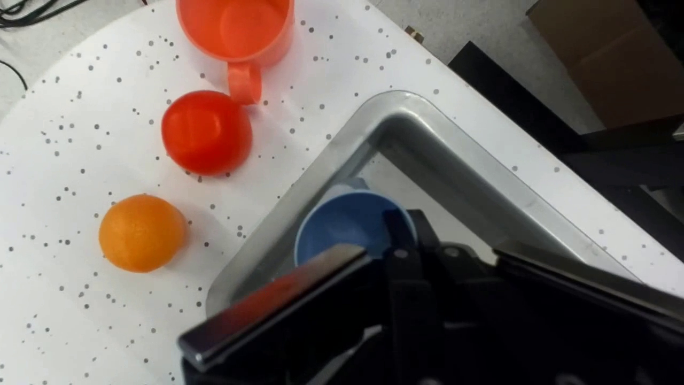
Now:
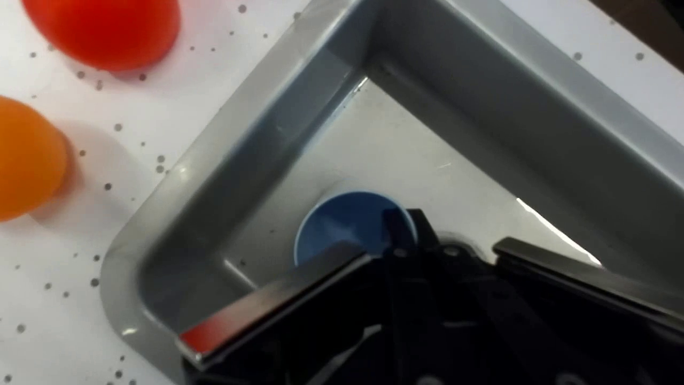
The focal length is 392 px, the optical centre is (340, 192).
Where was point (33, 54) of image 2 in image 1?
[157, 157]
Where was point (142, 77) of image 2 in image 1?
[227, 174]
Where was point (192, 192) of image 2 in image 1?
[260, 251]
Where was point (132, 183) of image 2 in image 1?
[222, 243]
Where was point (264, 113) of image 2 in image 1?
[306, 200]
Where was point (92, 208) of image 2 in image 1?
[197, 257]
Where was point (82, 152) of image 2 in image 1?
[190, 221]
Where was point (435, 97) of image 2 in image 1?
[425, 167]
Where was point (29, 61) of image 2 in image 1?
[154, 161]
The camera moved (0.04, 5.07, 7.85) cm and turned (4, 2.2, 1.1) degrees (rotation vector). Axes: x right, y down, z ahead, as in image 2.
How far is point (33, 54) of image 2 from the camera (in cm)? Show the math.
Same point in image 1: (157, 157)
Lens distortion: small
With the camera's turn undone = (157, 157) rotated by (-4, -2.2, -1.1) degrees = (139, 188)
Shift in y = 188 - 54 = 134 px
Pixels from centre = 188 - 192 = -4 px
Depth = (focal length × move down - pixels from centre × move ahead) / shift = (392 × 5.07 - (-4) × 7.85) / 134 = (1987.44 - (-31.4)) / 134 = 2018.84 / 134 = 15.1 cm
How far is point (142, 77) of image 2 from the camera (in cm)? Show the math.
Same point in image 1: (227, 174)
Lens distortion: small
With the camera's turn undone = (227, 174) rotated by (-4, -2.2, -1.1) degrees = (211, 204)
Shift in y = 204 - 77 = 127 px
Pixels from centre = 204 - 192 = 12 px
Depth = (focal length × move down - pixels from centre × move ahead) / shift = (392 × 5.07 - 12 × 7.85) / 127 = (1987.44 - 94.2) / 127 = 1893.24 / 127 = 14.9 cm
